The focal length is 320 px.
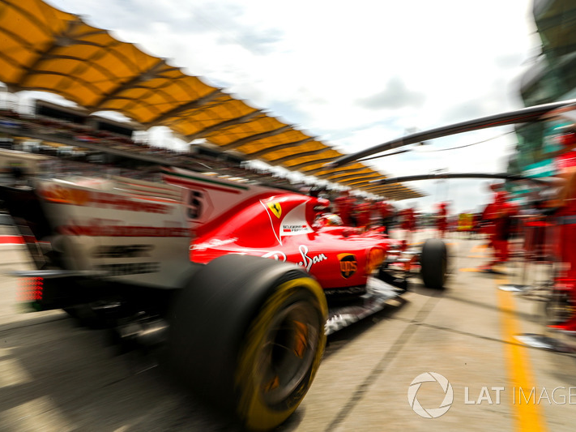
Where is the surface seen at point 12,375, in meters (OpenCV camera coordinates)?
(-1.56, 0.90, 1.78)

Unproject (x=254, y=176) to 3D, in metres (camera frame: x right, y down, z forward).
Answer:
(-1.97, -2.34, 18.83)

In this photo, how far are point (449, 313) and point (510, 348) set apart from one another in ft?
3.14

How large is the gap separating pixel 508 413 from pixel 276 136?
15.5 m

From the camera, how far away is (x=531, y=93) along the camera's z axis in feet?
80.4

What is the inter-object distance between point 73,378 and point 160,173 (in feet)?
4.24

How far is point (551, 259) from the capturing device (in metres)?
3.36

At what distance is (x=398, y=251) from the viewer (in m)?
4.43

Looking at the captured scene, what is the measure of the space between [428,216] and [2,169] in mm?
12950

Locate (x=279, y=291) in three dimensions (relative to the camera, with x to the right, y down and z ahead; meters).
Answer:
(-0.04, 0.35, 1.49)

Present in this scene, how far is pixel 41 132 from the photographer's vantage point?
34.3ft

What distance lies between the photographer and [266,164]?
1979 cm

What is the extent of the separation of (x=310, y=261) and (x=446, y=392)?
124 centimetres

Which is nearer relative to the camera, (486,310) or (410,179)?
(486,310)

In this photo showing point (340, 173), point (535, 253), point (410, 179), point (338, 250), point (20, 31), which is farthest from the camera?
point (340, 173)

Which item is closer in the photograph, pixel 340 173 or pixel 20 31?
pixel 20 31

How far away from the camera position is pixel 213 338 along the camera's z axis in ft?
4.38

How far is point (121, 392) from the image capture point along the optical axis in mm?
1699

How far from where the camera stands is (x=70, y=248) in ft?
4.20

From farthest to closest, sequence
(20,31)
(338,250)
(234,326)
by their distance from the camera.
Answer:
(20,31)
(338,250)
(234,326)

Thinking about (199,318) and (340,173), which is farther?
(340,173)

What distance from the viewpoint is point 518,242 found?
6.15m

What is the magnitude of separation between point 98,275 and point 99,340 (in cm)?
133
